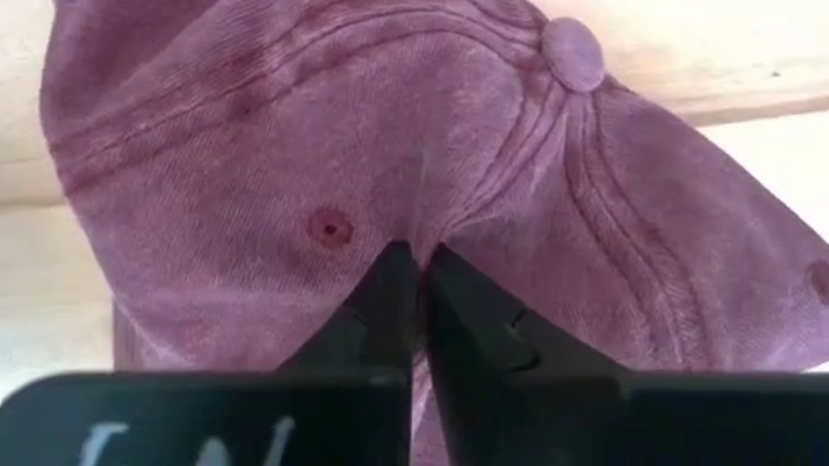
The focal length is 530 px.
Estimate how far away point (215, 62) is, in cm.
11.0
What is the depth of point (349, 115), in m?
0.113
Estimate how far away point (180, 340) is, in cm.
11.6
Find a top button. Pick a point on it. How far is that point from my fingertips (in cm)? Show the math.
Where the fingertips would meet: at (421, 271), depth ≈ 11.0 cm
Top button: at (574, 49), depth ≈ 12.3 cm
Ahead = object depth − fingertip depth = 12.3 − 11.0 = 1.3 cm
Right of the fingertips ≈ 3.7 cm
Down from the fingertips ≈ -4.9 cm
Total distance = √(ahead² + right² + down²) = √(1.3² + 3.7² + (-4.9)²) = 6.3 cm
